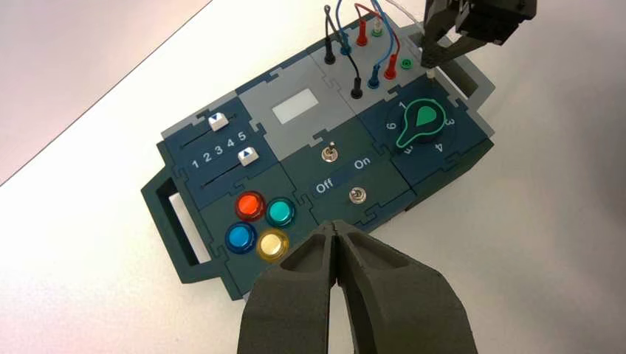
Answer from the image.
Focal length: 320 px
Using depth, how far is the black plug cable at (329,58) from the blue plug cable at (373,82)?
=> 2.4 inches
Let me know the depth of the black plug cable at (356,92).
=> 14.0 inches
